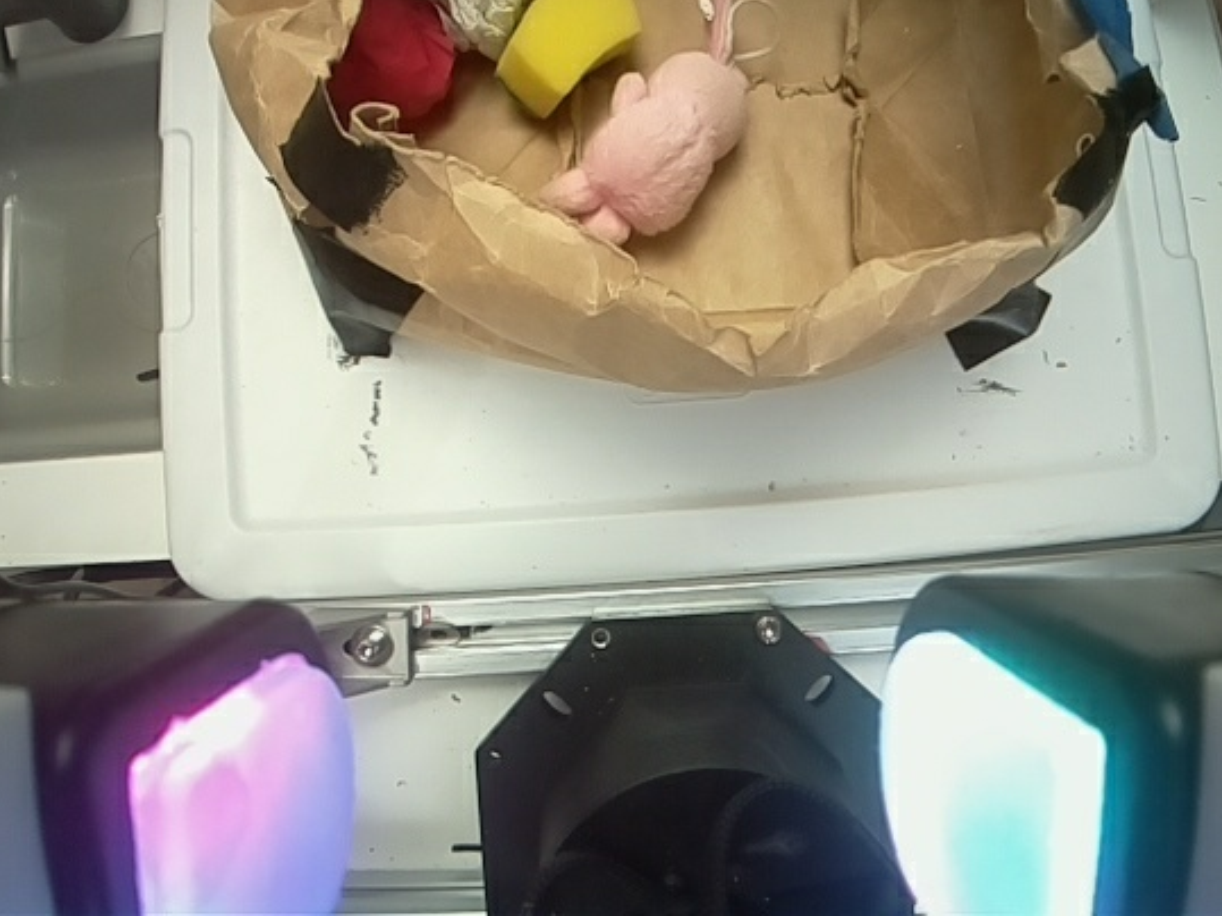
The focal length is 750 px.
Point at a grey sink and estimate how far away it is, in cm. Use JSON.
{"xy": [14, 282], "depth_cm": 33.7}
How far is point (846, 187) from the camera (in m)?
0.277
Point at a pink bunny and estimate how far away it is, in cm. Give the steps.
Position in the image: (669, 146)
Opposite edges: (617, 81), (725, 157)
Span in pixels = √((725 - 617)² + (157 - 81)²) = 132 px
Real span ≈ 4.4 cm
Depth = focal length × real span / span in pixels = 750 × 4.4 / 132 = 25.0 cm
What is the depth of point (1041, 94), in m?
0.265
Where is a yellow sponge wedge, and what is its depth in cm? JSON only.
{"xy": [563, 19], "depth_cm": 24.9}
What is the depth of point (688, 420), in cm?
28.2
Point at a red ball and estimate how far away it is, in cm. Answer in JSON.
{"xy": [395, 55], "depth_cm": 25.1}
